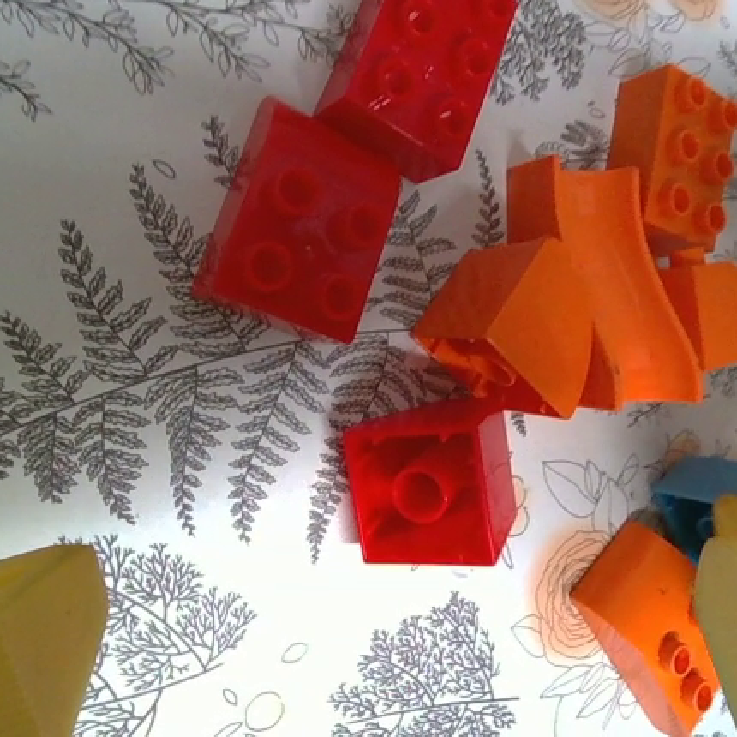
**Question:** Looking from the camera, where would a wedge on the orange sloped brick seen at [508, 324] stop it from drifting sideways into the blue brick seen at [686, 496], left or right?
**Answer:** right

**Question:** From the wrist camera's view, which side of the blue brick seen at [686, 496] faces toward the gripper: left or right?
**Answer:** left

